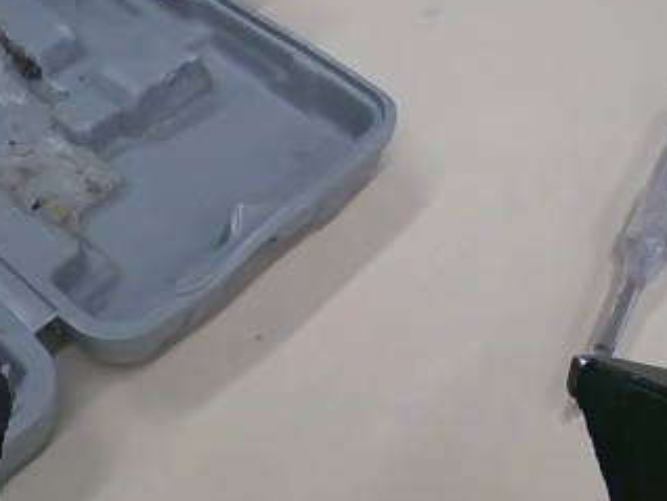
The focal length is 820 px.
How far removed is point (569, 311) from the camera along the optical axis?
9.73 inches

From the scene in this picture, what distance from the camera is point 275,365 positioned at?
219 millimetres

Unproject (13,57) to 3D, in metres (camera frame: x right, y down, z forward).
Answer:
(-0.107, -0.065, 0.270)

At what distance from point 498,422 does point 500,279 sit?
47mm

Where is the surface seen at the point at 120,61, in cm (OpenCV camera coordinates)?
(-6.9, -6.2, 26.8)

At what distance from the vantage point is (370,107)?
0.838ft

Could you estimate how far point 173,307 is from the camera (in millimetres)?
201

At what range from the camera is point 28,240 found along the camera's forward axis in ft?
0.706

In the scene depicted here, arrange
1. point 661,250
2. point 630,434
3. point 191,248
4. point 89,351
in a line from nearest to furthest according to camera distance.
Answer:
1. point 630,434
2. point 89,351
3. point 191,248
4. point 661,250

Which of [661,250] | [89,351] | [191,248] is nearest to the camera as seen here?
[89,351]

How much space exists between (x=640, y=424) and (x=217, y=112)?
0.200 m

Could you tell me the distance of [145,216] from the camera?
0.775ft

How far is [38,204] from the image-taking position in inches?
9.26

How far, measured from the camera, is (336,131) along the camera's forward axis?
0.266 metres

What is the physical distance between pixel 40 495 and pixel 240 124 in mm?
132

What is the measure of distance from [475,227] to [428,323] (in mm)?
42

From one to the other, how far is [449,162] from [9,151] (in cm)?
14.1

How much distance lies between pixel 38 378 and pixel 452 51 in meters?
0.204

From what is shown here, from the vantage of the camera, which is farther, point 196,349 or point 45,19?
point 45,19

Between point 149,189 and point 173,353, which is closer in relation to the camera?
point 173,353

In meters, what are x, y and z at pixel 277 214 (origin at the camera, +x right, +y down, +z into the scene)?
(-0.015, -0.009, 0.223)

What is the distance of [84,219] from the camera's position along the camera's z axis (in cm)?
23.3

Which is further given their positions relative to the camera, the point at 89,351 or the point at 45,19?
the point at 45,19
